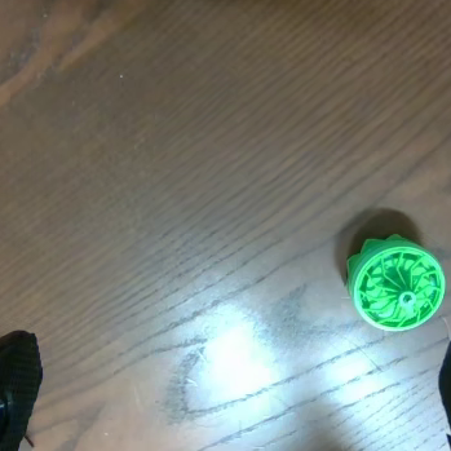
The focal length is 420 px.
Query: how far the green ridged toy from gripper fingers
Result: roughly 0.160 m
